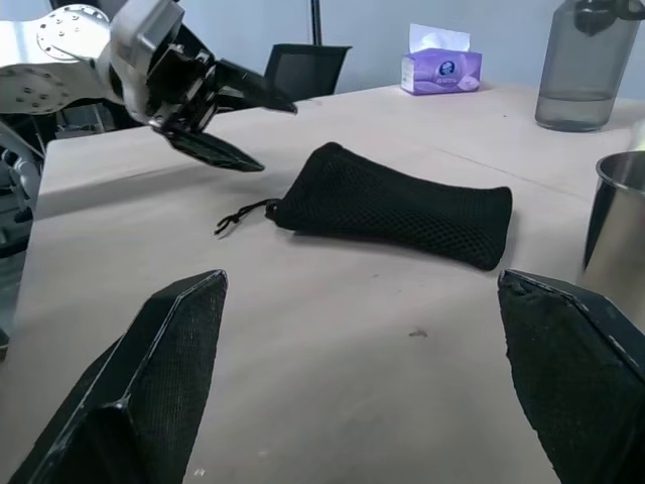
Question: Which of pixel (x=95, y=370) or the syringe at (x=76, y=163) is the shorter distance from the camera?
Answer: I don't see the syringe anywhere in the frame.

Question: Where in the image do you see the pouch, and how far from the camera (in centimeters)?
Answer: (x=393, y=207), 27 cm

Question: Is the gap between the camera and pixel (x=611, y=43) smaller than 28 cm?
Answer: No.

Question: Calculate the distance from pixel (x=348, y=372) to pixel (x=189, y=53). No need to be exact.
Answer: Around 24 cm.

